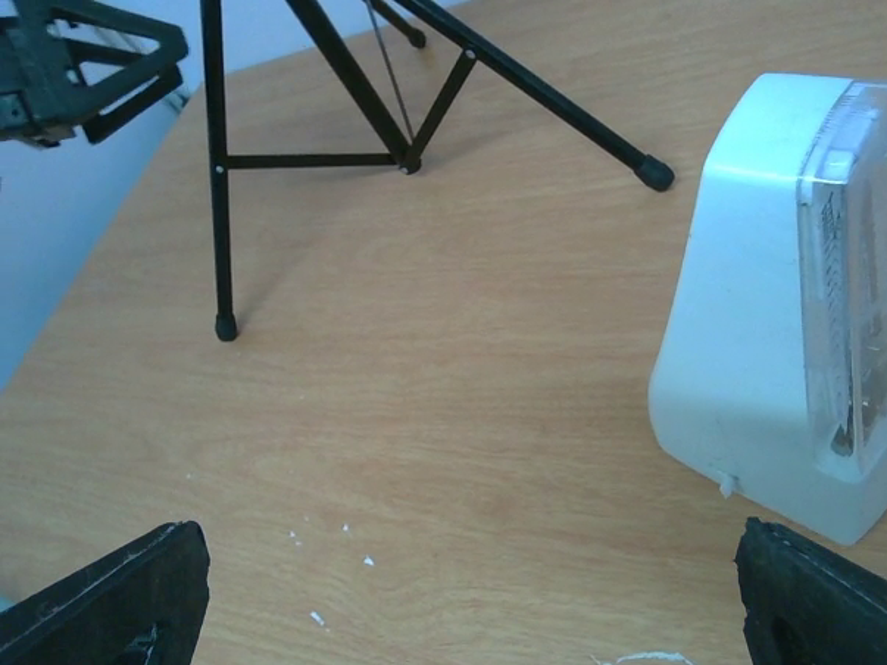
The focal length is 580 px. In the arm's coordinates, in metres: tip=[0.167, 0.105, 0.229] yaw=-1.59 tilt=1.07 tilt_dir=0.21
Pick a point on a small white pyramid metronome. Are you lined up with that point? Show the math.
Small white pyramid metronome: at (789, 390)
Spot straight below the gripper: (661, 662)
Gap right in the image ≈ 0.070 m
Gap up in the image ≈ 0.071 m
Image right, in the arm's axes = (cos(yaw), sin(yaw)) = (cos(-1.59), sin(-1.59)) = (-0.019, -1.000)
Image up, in the arm's axes = (-sin(yaw), cos(yaw)) = (1.000, -0.019)
Move = gap right · image right + gap up · image up = 0.070 · (-0.019, -1.000) + 0.071 · (1.000, -0.019) = (0.070, -0.071) m
Target = tip + move = (0.167, 0.105) + (0.070, -0.071) = (0.237, 0.034) m
Distance to move = √(0.070² + (-0.071)²) = 0.100 m
Lined up (within 0.02 m)? 0.100 ≥ 0.02, so no
